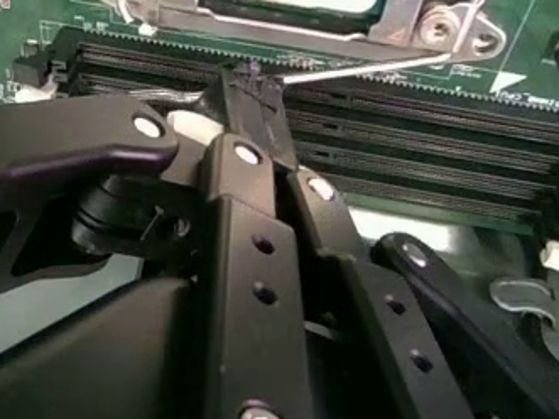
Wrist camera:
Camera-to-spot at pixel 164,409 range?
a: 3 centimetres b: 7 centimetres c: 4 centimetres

b

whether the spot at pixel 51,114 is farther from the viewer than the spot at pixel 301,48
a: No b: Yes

a

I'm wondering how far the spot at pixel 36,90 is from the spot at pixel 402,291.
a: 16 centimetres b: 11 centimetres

b

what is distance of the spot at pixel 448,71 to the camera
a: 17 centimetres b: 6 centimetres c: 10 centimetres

a

